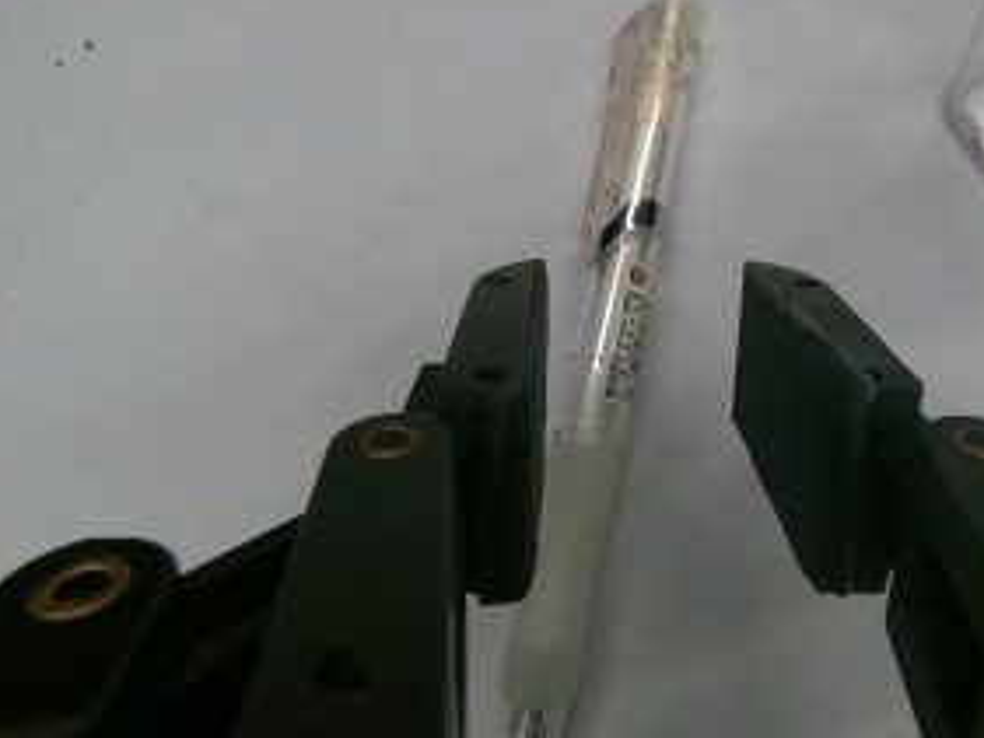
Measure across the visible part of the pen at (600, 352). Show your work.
Physical span ~ 1.1 cm
Edge pixels: (574, 348), (639, 360)
Apparent span = sqrt((639 - 574)**2 + (360 - 348)**2) = 66 px
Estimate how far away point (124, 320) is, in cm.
15.1
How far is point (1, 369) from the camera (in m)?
0.15
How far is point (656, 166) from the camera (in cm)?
13.7
